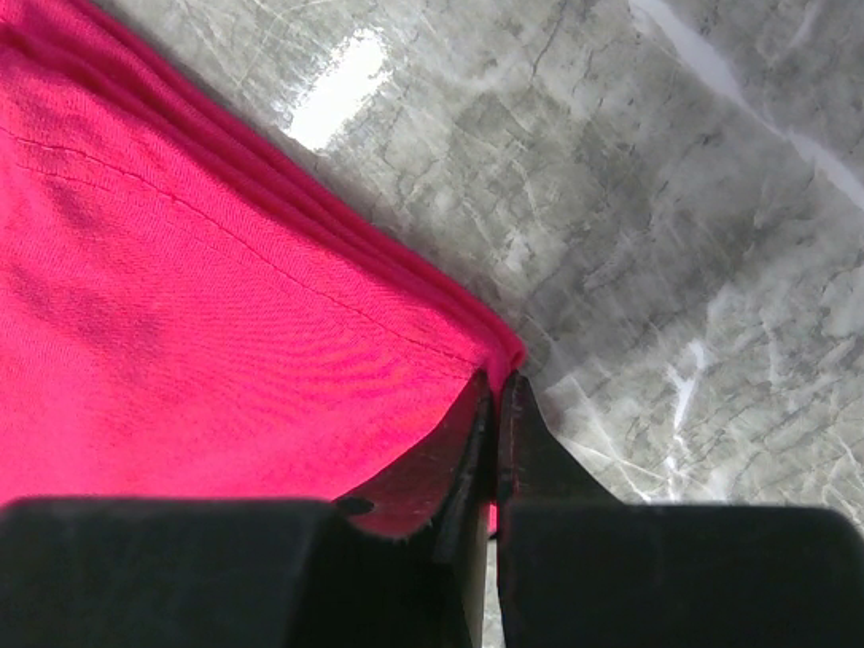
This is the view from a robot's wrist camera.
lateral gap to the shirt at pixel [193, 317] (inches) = 2.7 left
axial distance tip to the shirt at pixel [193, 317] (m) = 0.007
